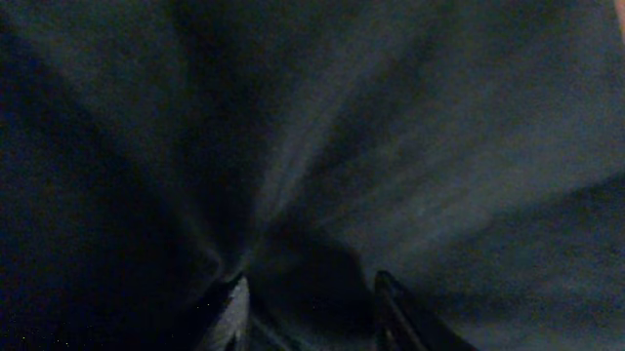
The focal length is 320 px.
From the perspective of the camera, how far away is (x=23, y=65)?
0.088m

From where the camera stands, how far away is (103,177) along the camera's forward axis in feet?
0.307

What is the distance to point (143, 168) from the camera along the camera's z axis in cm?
9.7

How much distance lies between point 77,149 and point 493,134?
0.457 feet

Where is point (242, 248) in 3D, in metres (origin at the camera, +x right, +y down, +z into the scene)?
(-0.023, 0.023, 0.102)

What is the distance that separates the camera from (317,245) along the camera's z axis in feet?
0.351

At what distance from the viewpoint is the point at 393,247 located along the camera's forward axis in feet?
0.366

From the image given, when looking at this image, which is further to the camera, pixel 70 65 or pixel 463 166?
pixel 463 166

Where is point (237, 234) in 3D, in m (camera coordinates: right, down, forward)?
(-0.024, 0.019, 0.102)

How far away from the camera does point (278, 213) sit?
0.347 feet

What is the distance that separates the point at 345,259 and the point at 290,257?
1.9cm

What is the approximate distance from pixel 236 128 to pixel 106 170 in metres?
0.040

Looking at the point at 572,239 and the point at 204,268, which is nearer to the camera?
the point at 204,268

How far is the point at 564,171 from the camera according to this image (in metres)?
0.124

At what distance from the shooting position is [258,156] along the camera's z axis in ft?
0.337

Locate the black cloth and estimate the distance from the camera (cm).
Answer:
[392, 127], 11.2 cm

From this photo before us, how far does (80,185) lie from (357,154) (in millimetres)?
86
